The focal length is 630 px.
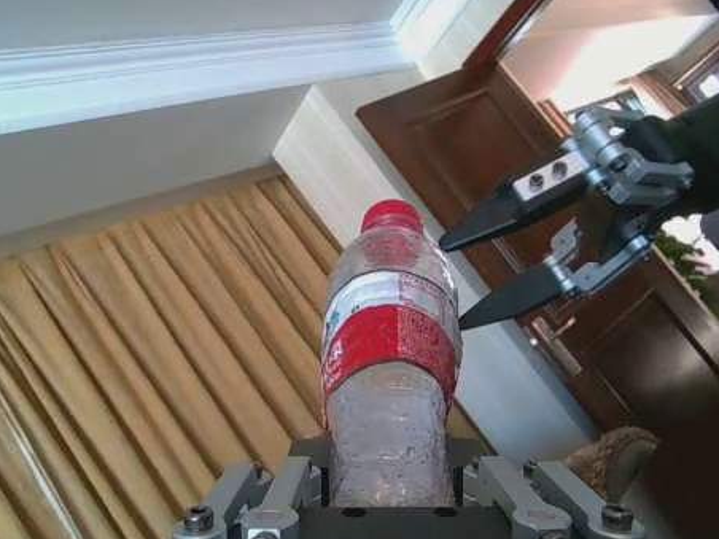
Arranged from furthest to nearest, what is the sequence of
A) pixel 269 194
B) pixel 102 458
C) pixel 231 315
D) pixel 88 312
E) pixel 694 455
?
pixel 269 194 → pixel 231 315 → pixel 88 312 → pixel 102 458 → pixel 694 455

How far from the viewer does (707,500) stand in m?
0.645

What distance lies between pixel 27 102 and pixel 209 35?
742mm

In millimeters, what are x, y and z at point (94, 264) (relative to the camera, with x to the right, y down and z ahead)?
(-1093, -18, 2575)

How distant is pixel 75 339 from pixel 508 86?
205.8 centimetres

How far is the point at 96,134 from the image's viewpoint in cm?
196.9

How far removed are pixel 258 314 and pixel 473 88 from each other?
4.452 ft

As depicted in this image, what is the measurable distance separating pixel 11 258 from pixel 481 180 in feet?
6.027

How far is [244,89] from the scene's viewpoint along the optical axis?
7.566 feet

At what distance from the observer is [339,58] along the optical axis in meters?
2.737

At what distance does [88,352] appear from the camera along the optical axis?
235.3cm

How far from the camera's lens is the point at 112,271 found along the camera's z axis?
2.596m

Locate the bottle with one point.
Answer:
[390, 368]

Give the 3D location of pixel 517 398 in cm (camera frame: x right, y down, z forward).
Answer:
(60.3, 49.3, 236.6)

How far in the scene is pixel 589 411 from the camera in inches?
84.57

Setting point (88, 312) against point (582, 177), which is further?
point (88, 312)

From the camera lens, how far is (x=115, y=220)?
8.801 ft

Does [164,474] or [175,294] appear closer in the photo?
[164,474]
